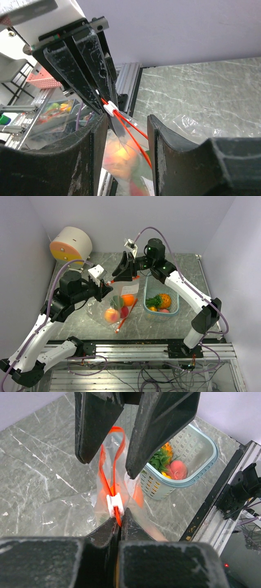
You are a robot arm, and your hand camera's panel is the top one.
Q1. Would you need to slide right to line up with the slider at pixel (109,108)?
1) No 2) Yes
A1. 1) No

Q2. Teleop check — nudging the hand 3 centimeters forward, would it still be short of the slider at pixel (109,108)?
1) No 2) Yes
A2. 1) No

